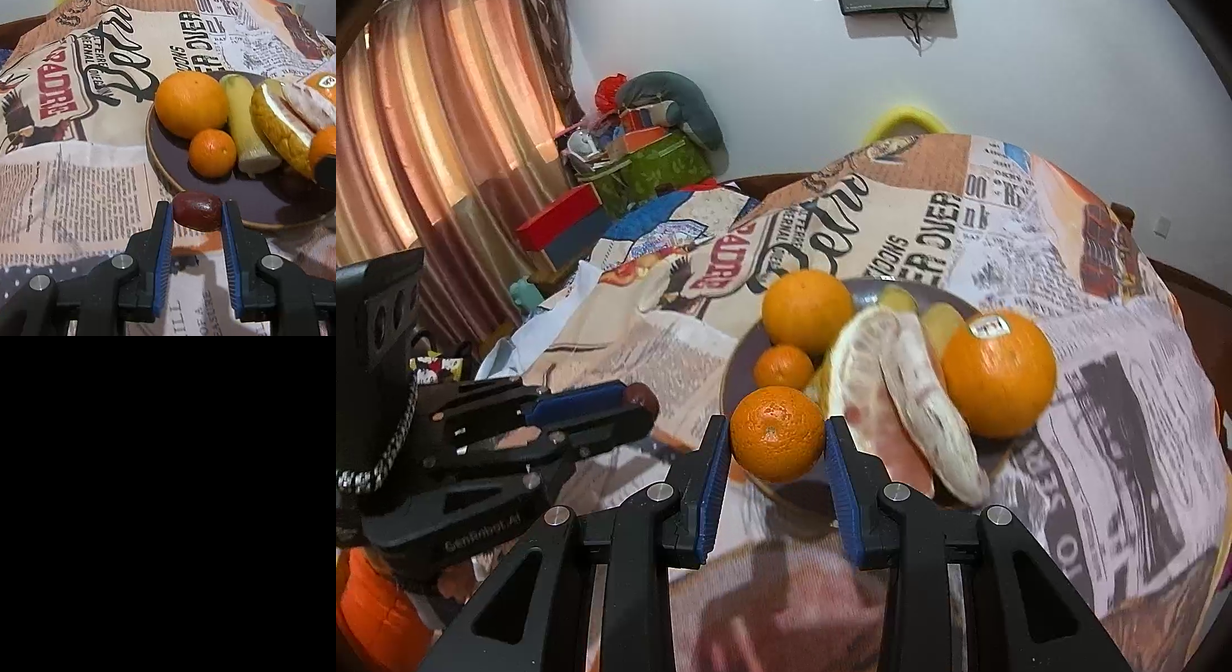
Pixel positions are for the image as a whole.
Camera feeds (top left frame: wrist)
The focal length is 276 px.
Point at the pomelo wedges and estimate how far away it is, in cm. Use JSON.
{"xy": [281, 130], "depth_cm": 18.8}
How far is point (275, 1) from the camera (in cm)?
62.1
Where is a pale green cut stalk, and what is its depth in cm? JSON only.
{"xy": [247, 124], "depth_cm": 22.3}
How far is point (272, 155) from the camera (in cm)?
20.4
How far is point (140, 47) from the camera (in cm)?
38.7
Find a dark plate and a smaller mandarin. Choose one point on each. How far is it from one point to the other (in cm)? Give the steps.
Dark plate: pixel (261, 204), depth: about 19.9 cm
Smaller mandarin: pixel (213, 152), depth: about 20.0 cm
Difference in the image plane: about 5.4 cm
Depth difference = 20.0 - 19.9 = 0.1 cm
Distance = sqrt(difference in the image plane^2 + depth difference^2) = sqrt(5.4^2 + 0.1^2) = 5.4 cm
